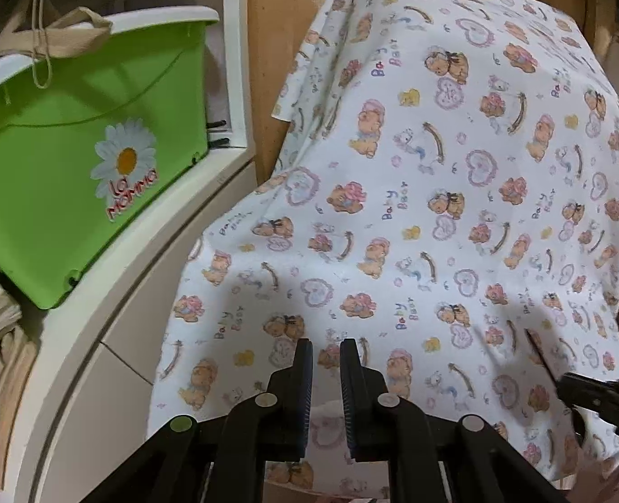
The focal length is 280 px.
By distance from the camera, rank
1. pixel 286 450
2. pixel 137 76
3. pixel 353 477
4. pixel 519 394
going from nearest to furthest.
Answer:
pixel 286 450 < pixel 353 477 < pixel 519 394 < pixel 137 76

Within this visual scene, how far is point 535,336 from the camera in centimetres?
21.9

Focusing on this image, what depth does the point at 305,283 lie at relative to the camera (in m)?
0.279

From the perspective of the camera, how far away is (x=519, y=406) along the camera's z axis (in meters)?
0.167

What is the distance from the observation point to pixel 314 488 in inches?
5.60

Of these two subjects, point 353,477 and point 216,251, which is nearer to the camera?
point 353,477

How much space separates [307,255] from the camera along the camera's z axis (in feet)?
0.935

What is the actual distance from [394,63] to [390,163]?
0.087 meters

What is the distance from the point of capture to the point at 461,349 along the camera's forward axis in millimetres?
219

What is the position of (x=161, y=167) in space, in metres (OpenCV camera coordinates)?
(-0.215, -0.126, 0.352)

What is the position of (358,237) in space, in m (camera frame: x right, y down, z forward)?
(0.047, -0.013, 0.264)

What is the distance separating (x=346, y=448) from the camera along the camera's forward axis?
0.162 m

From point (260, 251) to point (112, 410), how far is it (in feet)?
0.942

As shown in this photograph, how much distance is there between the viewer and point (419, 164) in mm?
220

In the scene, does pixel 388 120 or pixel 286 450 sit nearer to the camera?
pixel 286 450

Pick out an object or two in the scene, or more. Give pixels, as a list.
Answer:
- green tub (77, 177)

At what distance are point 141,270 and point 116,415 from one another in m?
0.198

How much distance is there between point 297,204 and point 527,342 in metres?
0.275
